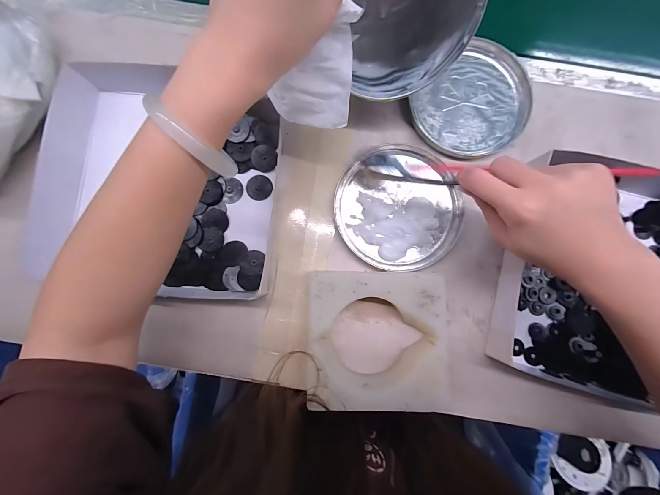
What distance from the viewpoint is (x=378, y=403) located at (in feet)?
0.807

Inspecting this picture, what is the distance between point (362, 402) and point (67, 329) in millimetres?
219

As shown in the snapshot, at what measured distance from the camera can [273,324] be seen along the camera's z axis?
276mm

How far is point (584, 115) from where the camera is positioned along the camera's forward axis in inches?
11.93

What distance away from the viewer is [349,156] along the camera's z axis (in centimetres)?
29.2

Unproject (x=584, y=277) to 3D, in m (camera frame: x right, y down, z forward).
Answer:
(0.170, 0.020, 0.187)

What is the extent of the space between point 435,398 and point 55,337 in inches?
10.94

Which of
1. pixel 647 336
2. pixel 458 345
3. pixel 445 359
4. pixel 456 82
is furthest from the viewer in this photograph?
pixel 456 82

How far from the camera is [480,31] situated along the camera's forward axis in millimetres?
1106

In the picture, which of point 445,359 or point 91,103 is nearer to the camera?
point 445,359

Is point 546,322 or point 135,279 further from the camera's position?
point 546,322

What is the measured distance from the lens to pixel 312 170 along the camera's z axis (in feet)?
0.965

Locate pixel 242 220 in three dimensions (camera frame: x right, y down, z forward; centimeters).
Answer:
(-9.0, -2.8, 28.7)

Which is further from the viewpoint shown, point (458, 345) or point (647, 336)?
point (458, 345)

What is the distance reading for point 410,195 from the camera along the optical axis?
29.4 cm

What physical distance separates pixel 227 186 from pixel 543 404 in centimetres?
38.6

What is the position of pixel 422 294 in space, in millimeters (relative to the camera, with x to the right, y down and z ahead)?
(84, 42, 254)

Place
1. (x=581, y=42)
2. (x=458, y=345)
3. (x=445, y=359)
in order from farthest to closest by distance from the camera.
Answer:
(x=581, y=42), (x=458, y=345), (x=445, y=359)

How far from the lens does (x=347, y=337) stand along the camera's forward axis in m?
0.279

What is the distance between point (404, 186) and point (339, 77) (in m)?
0.127

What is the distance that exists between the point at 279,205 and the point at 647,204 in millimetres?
385

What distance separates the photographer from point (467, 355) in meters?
0.272

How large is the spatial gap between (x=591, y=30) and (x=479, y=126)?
139.0 cm
